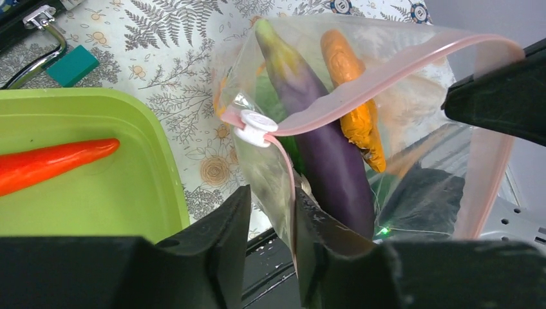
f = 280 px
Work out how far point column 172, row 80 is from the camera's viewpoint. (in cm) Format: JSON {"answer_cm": 37}
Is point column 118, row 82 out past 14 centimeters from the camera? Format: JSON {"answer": true}
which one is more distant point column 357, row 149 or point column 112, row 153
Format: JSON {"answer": "point column 112, row 153"}
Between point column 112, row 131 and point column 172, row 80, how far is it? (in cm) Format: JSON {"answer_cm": 10}
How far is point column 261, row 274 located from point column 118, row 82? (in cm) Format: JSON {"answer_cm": 32}
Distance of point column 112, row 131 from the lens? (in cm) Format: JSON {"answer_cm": 34}
